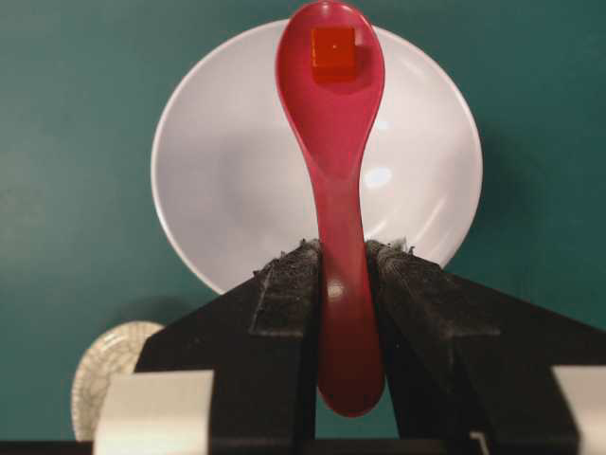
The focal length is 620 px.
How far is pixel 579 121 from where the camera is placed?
1.176 feet

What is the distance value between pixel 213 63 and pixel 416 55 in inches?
3.89

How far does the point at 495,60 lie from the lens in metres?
0.37

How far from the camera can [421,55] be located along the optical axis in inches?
11.75

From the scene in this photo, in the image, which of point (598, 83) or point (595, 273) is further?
point (598, 83)

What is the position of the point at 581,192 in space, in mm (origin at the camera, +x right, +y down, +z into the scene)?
(159, -25, 346)

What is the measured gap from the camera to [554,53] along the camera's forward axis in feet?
1.22

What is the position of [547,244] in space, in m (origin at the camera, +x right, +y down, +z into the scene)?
(0.137, 0.004, 0.338)

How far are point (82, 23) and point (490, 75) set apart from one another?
0.25 metres

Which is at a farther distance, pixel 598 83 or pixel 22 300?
pixel 598 83

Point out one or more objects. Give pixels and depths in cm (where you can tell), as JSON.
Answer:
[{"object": "small speckled off-white oval dish", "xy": [109, 373]}, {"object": "white bowl", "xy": [226, 179], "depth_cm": 32.6}, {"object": "pink spoon", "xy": [334, 122]}, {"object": "small red block", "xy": [334, 51]}]

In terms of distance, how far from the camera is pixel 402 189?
32.5 cm

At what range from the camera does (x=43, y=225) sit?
34.6 centimetres

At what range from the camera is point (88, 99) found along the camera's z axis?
36.8 centimetres

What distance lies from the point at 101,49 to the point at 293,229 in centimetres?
16.8

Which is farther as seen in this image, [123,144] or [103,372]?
[123,144]

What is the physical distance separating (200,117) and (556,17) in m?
0.23

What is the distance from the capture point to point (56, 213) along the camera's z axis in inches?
13.68
